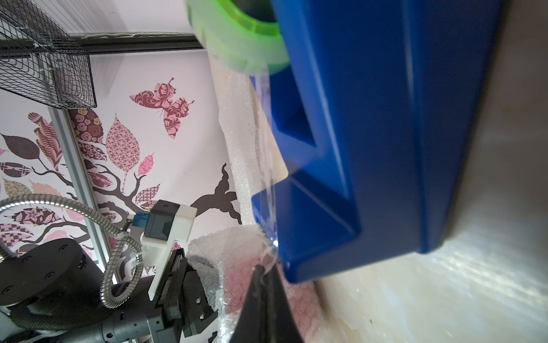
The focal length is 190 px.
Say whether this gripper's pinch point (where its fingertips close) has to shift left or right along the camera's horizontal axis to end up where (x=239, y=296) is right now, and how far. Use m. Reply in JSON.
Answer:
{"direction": "left", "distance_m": 0.027}

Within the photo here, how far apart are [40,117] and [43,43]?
187 mm

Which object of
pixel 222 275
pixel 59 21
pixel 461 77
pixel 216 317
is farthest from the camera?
pixel 59 21

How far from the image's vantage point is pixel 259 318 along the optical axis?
63 millimetres

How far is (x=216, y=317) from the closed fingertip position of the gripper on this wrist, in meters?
0.196

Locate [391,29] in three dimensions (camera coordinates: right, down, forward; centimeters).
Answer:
(2.9, -3.0, 4.5)

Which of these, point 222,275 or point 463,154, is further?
point 222,275

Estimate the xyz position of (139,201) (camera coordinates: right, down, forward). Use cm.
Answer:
(-42.7, 11.0, 63.9)

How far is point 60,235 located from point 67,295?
60.0cm

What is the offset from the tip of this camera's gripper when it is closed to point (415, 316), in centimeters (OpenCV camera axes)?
(7.8, 2.4, 0.7)

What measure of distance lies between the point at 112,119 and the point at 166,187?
25.4 centimetres

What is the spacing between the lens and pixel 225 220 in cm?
73.9

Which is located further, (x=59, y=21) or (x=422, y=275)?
(x=59, y=21)

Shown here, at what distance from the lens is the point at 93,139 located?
58.7cm

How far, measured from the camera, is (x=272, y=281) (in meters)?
0.079

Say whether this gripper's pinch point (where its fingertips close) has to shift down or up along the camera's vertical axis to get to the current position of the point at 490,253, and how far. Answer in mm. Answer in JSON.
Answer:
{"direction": "up", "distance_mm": 21}

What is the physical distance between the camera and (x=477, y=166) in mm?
66

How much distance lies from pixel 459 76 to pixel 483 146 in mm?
27

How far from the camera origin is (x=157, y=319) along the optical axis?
0.188m

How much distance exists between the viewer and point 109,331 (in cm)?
20.5

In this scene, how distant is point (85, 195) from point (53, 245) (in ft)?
1.624

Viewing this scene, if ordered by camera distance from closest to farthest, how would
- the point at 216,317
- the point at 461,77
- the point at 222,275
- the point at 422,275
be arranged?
the point at 461,77 → the point at 422,275 → the point at 222,275 → the point at 216,317

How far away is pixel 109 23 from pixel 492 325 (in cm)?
81.2

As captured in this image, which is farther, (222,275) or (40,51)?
(40,51)

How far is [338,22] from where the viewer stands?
0.043m

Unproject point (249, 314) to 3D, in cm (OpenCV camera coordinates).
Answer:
(-0.6, 4.6, 6.5)

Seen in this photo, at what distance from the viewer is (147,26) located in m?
0.570
